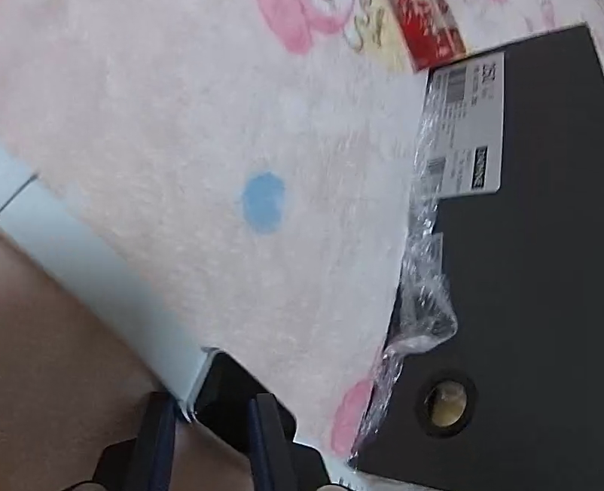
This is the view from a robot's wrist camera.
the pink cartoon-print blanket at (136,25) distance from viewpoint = 11.2 centimeters.
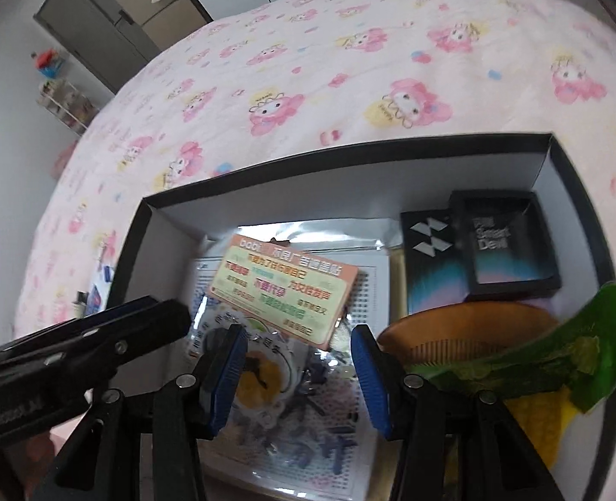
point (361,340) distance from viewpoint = 10.3 centimeters.
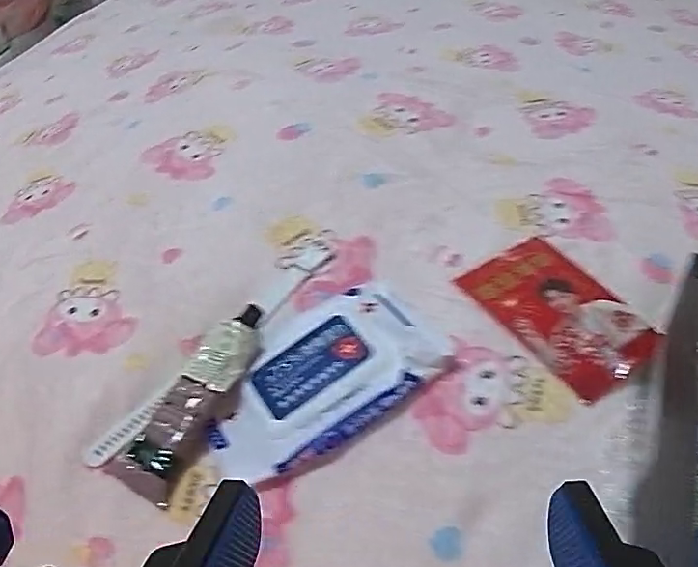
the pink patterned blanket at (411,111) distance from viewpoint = 60.2 centimeters.
